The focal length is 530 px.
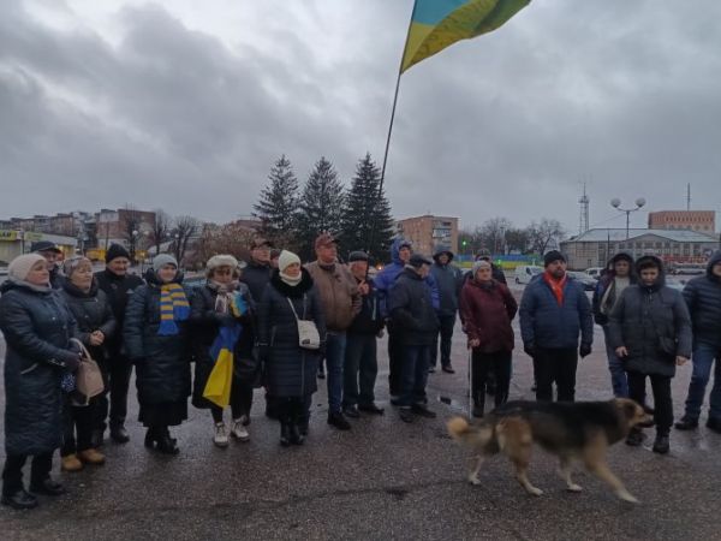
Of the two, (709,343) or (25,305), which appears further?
(709,343)

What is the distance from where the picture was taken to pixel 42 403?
12.3 ft

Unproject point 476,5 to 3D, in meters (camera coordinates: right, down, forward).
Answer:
(1.36, -3.11, 6.21)

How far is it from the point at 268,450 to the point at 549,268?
3421 millimetres

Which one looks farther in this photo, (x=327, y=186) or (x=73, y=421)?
(x=327, y=186)

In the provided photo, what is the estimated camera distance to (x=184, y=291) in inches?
193

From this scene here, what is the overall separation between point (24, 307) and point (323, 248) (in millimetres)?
2812

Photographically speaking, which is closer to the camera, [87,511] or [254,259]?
[87,511]

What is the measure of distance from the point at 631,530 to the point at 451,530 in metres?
1.17

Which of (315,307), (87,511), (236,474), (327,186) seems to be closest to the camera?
(87,511)

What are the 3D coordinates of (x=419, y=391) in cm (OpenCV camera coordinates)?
(70, 142, 622)

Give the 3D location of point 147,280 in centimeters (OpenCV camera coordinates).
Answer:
(-194, 9, 481)

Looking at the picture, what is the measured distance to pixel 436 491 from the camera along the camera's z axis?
13.2ft

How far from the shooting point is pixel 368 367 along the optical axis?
6168 millimetres

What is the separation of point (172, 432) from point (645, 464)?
4476 mm

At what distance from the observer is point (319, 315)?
520 centimetres

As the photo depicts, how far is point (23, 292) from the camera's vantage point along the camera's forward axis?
12.3 feet

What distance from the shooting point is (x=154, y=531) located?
11.1 feet

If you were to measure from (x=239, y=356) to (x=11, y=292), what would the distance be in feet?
6.42

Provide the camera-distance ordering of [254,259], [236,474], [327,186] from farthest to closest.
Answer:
[327,186]
[254,259]
[236,474]

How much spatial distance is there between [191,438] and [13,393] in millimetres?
1891

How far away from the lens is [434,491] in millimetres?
4020

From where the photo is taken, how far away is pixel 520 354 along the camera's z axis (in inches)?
416
